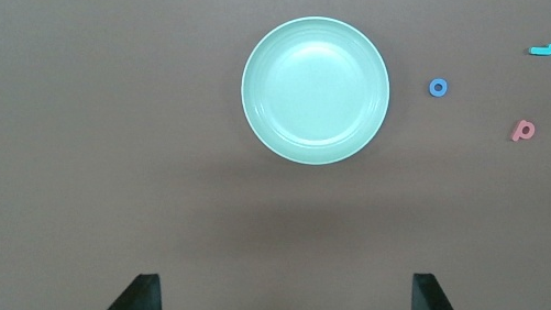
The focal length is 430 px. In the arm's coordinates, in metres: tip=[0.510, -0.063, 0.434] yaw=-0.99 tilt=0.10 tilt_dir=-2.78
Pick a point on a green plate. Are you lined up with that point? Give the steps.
Green plate: at (315, 90)
Where the gripper would land: (313, 109)
Offset right in the image ~ 0.003 m
Offset up in the image ~ 0.026 m
Image right, in the arm's axes = (cos(yaw), sin(yaw)) = (cos(-0.99), sin(-0.99)) = (0.549, -0.836)
Image up, in the arm's axes = (-sin(yaw), cos(yaw)) = (0.836, 0.549)
Move = offset right * image right + offset up * image up = 0.003 * (0.549, -0.836) + 0.026 * (0.836, 0.549) = (0.023, 0.012) m
Goal = tip + move = (0.510, -0.063) + (0.023, 0.012) = (0.533, -0.051) m
Distance to move = sqrt(0.023**2 + 0.012**2) = 0.026 m
Lined up (within 0.02 m)? 0.026 >= 0.02, so no
